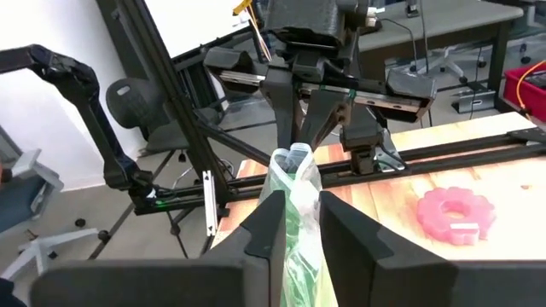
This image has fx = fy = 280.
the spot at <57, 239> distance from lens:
1.80 m
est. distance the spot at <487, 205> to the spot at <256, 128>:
2.43 m
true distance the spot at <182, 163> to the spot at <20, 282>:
1.34 m
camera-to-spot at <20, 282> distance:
1.72 m
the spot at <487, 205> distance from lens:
0.47 m
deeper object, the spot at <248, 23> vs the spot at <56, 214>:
the spot at <248, 23>
